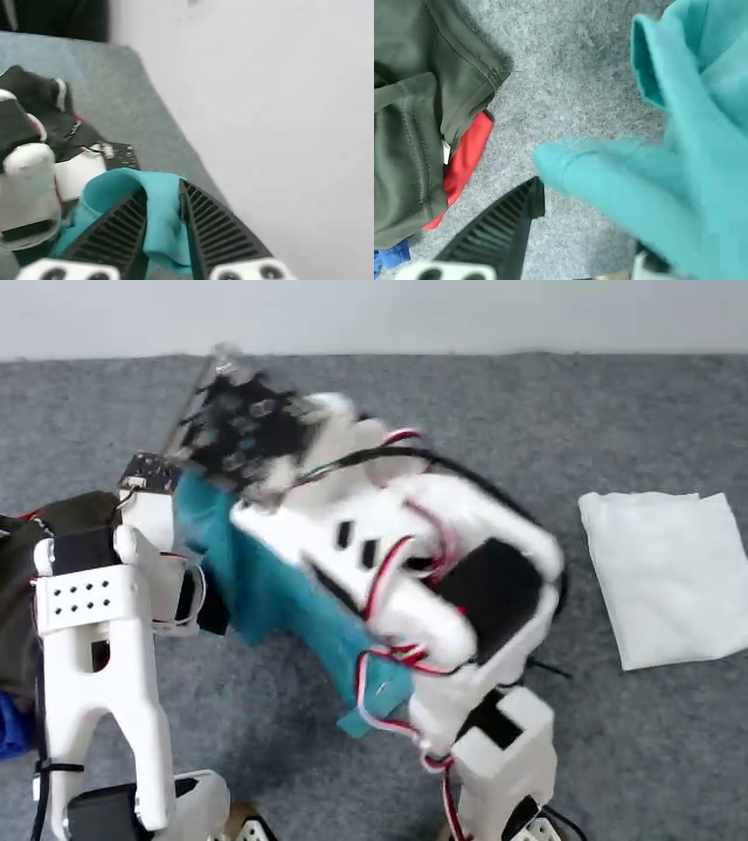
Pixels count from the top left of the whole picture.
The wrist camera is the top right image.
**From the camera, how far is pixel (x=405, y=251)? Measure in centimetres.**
20.2 cm

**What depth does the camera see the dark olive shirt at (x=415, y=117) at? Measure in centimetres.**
14.2 cm

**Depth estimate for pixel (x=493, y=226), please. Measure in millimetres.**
95 mm

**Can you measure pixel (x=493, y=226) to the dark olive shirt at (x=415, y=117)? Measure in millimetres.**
82 mm

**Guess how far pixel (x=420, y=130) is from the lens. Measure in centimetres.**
14.4 cm

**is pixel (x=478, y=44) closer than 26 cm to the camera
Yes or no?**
yes

